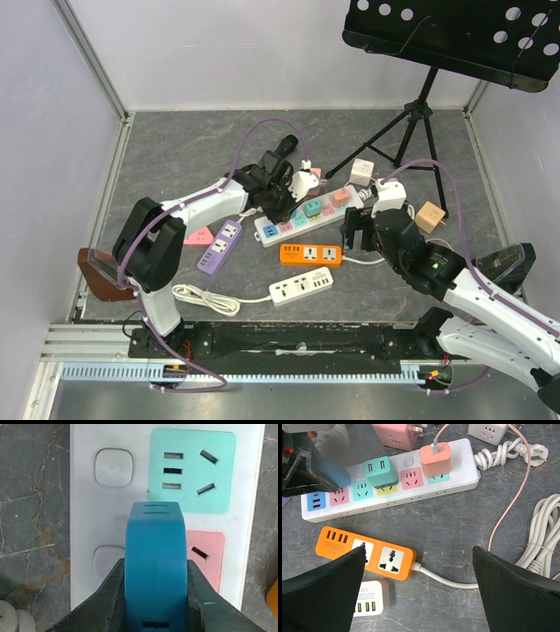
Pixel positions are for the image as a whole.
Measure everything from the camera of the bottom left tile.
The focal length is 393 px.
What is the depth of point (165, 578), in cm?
10.1
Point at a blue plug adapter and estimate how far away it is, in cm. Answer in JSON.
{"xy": [155, 557], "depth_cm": 10.3}
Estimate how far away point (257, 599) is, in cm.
20.9
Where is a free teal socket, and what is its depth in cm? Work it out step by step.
Location: (192, 471)
Endpoints: (150, 468), (232, 473)
Span in the image = √((232 − 150)² + (473 − 468)²) = 82 px
Real span ≈ 3.3 cm
Distance from the camera = focal length × real span ÷ span in the image = 393 × 3.3 ÷ 82 = 15.8 cm
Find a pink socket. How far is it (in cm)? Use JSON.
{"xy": [208, 557], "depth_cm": 17.0}
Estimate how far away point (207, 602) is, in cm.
9.7
